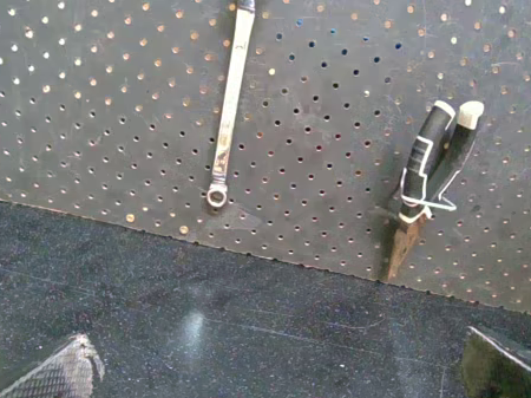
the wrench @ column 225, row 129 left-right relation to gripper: left
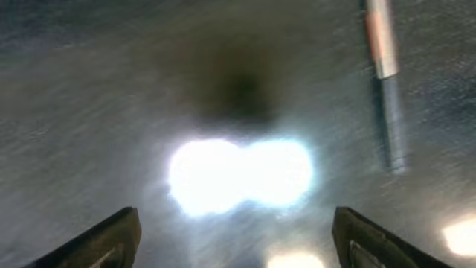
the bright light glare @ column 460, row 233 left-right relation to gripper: right
